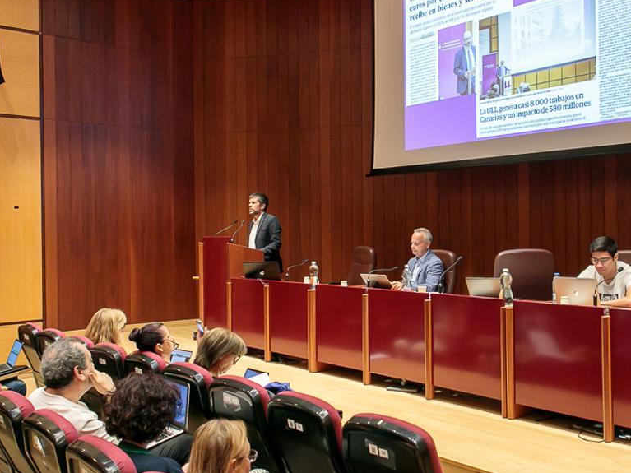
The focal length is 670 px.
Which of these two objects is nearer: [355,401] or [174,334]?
[355,401]

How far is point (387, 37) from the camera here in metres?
6.33

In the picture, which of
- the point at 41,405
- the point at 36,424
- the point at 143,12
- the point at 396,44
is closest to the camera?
the point at 36,424

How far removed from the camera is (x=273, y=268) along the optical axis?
18.4 ft

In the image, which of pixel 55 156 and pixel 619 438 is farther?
pixel 55 156

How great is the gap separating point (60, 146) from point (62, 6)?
1.44 meters

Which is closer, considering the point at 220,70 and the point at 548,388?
the point at 548,388

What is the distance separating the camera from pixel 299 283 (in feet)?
16.0

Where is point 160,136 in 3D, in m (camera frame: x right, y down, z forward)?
(-1.76, -1.15, 7.88)

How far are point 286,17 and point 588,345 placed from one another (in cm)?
575

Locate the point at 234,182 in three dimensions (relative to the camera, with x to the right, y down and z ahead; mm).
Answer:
(-943, -634, 7946)

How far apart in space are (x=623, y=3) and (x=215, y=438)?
4.10 metres

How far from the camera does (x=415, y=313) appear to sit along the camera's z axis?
405 cm

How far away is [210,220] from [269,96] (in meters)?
1.62

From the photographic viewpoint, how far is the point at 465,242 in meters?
6.32

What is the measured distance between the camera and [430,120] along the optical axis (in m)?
5.86

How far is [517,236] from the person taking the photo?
584 centimetres

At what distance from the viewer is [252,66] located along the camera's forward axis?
7902 mm

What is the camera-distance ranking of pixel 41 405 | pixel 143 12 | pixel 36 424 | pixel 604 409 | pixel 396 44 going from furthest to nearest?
pixel 143 12
pixel 396 44
pixel 604 409
pixel 41 405
pixel 36 424

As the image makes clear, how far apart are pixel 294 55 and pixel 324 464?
6243 millimetres

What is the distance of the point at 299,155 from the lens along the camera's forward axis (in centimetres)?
762

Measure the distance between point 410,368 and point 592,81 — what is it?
2385 millimetres

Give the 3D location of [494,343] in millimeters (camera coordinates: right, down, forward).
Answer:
(972, 580, 3559)
